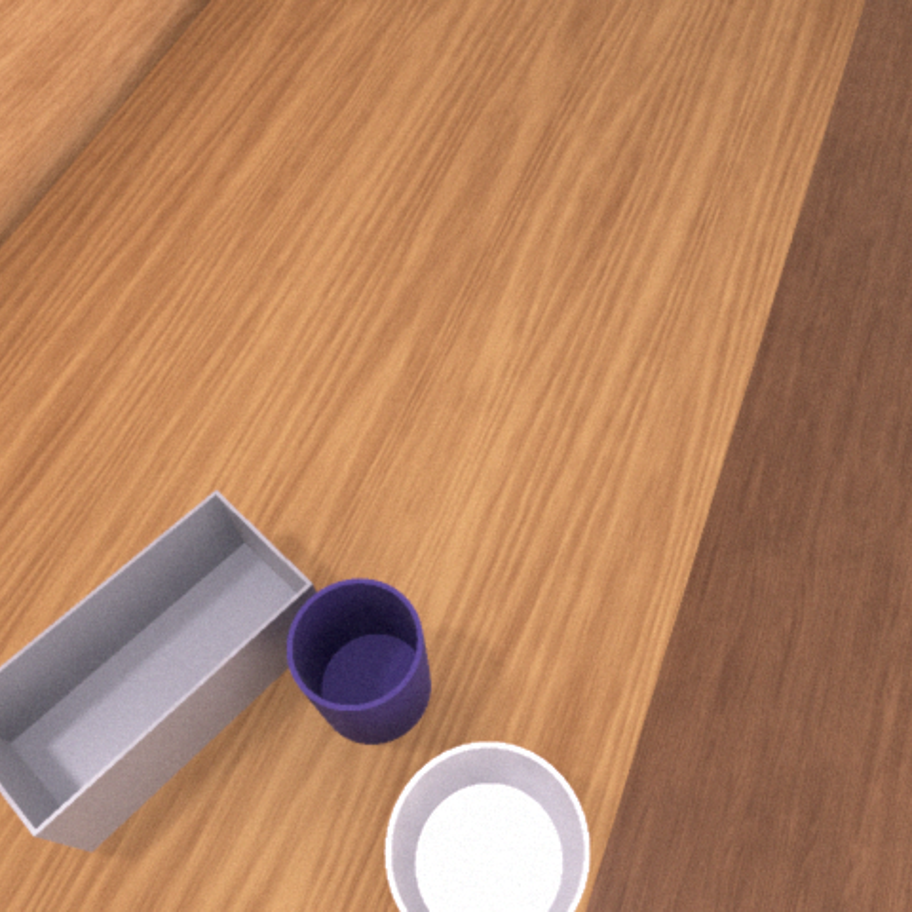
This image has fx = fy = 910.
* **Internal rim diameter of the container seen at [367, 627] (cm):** 7.6 cm
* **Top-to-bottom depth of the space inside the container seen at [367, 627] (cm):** 9.5 cm
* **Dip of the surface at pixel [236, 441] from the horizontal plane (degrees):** 0°
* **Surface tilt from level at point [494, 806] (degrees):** 0°
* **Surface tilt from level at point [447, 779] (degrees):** 82°
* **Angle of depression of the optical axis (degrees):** 61°
